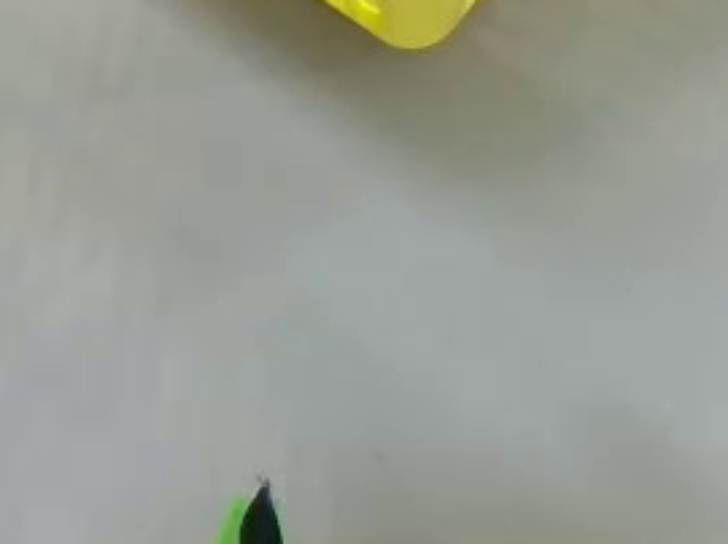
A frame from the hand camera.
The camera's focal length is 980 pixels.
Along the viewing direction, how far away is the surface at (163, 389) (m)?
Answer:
0.266
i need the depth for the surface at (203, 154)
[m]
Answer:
0.272
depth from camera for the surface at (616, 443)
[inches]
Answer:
9.6
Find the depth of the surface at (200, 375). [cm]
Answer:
26.5
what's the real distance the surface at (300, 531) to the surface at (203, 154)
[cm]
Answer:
10.6
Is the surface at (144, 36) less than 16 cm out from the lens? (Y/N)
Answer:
N
